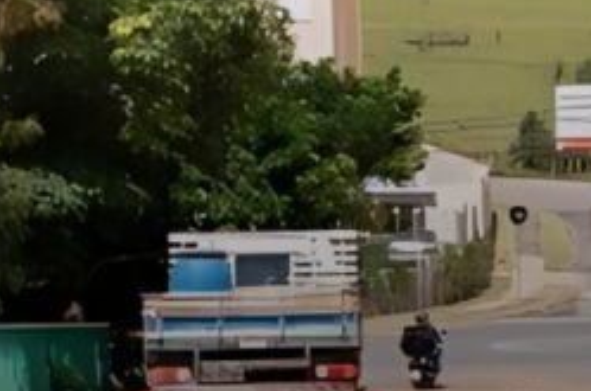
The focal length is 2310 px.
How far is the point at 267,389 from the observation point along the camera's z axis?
86.7 feet

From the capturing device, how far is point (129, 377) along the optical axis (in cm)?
3794

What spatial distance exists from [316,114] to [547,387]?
370 inches

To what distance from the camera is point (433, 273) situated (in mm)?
74461

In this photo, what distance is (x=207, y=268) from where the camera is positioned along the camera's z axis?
2982 cm

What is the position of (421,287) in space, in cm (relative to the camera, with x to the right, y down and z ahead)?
(399, 294, 7334)

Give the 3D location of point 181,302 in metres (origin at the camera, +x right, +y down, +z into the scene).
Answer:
(-1.30, 1.22, 26.43)

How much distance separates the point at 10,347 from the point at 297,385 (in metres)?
4.21

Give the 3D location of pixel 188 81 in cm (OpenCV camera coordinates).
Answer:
(-158, -169, 3434)

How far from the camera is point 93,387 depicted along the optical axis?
1314 inches

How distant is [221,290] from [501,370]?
17.0 m

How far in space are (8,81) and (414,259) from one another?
39512mm

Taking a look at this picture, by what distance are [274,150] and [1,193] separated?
11.9 meters

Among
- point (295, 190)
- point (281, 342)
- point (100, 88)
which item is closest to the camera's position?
point (281, 342)

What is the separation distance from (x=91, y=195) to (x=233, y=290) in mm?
6527

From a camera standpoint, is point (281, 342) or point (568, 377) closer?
point (281, 342)

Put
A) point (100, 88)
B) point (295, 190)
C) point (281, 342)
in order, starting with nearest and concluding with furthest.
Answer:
point (281, 342) < point (100, 88) < point (295, 190)

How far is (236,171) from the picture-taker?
40.0 meters

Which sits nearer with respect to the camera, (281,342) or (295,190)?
(281,342)

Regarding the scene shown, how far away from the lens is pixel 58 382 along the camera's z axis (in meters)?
31.6

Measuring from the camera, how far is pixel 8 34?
99.5ft

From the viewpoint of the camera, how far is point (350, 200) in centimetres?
4258

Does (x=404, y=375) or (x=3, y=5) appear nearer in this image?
(x=3, y=5)
